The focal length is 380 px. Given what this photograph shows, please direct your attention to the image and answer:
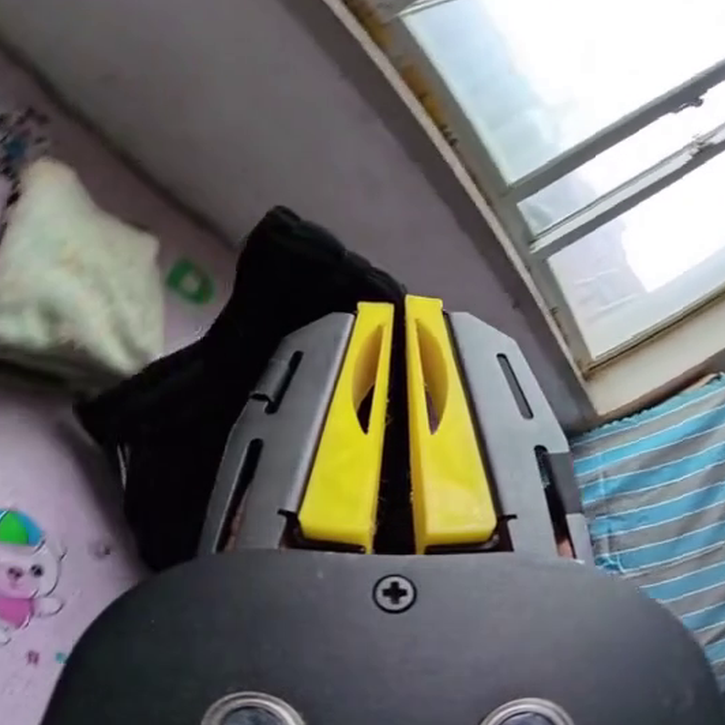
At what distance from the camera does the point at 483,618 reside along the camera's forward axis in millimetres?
49

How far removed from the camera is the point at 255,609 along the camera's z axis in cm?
5.1

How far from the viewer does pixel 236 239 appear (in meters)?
0.84

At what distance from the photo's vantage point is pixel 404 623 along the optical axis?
4.9 cm

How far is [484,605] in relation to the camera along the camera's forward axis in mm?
50

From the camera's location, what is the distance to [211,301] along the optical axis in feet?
2.33

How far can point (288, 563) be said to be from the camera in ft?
0.18
